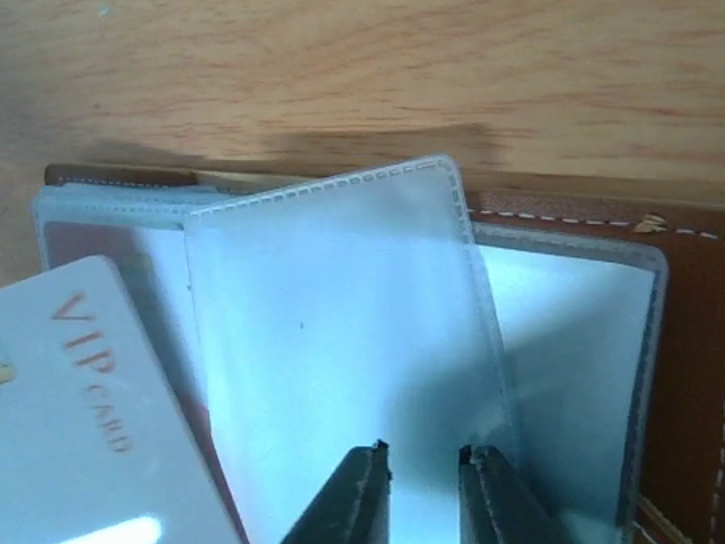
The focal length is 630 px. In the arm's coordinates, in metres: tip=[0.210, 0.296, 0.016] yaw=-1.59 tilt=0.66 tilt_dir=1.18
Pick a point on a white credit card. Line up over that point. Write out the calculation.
White credit card: pixel (71, 527)
Where the gripper would land: (432, 475)
Error right in the image ~ -0.058 m
Error up in the image ~ -0.017 m
Image right, in the arm's axes = (cos(yaw), sin(yaw)) = (cos(-1.59), sin(-1.59)) = (-0.019, -1.000)
Image up, in the arm's axes = (-sin(yaw), cos(yaw)) = (1.000, -0.019)
Move = error right * image right + error up * image up = -0.058 * (-0.019, -1.000) + (-0.017) * (1.000, -0.019) = (-0.016, 0.058) m
Goal = tip + move = (0.210, 0.296) + (-0.016, 0.058) = (0.194, 0.354) m
Length of the move = sqrt((-0.016)**2 + 0.058**2) = 0.060 m
Lined up before moving (within 0.02 m)? 0.060 >= 0.02, so no
